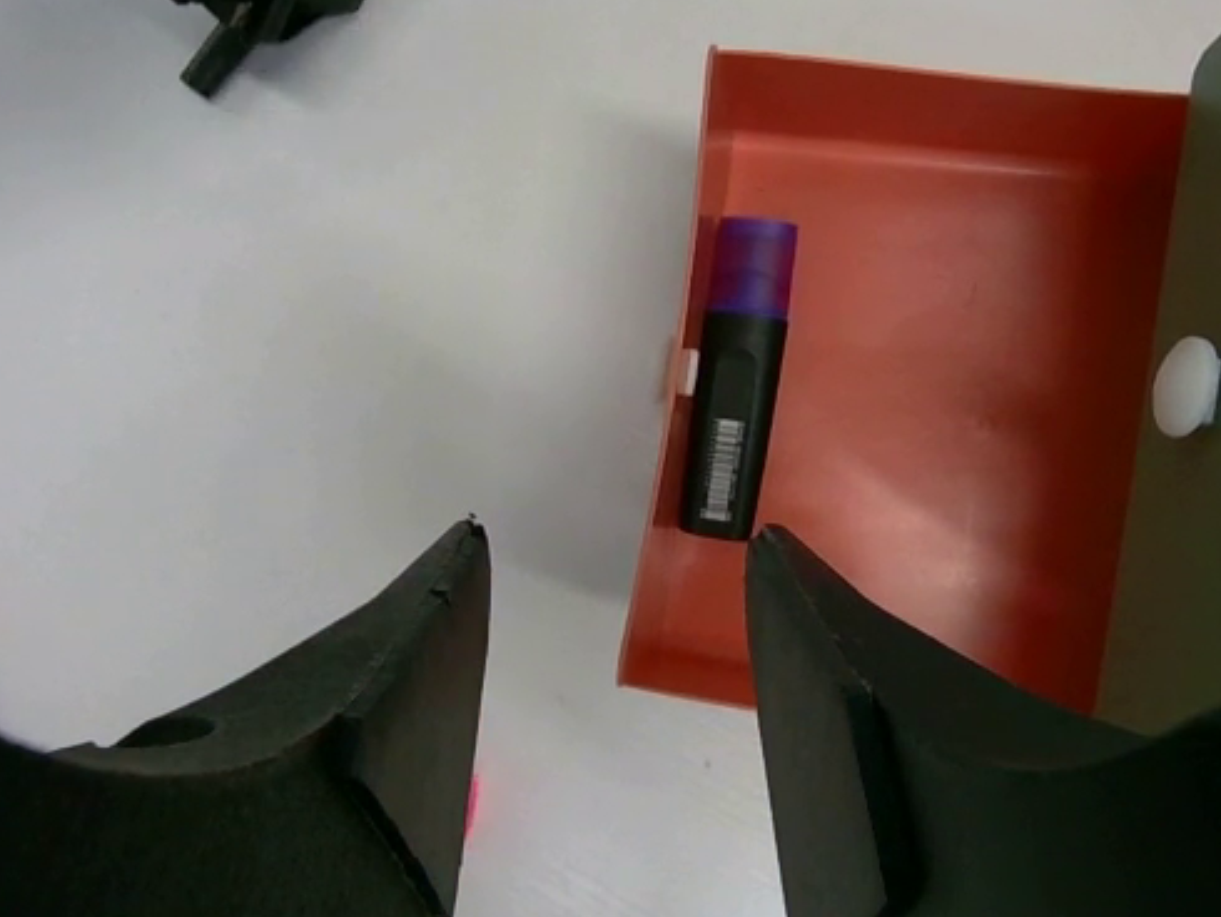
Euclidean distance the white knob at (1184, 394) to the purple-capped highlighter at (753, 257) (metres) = 0.15
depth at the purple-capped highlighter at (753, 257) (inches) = 13
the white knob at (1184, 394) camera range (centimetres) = 20
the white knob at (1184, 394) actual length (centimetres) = 2
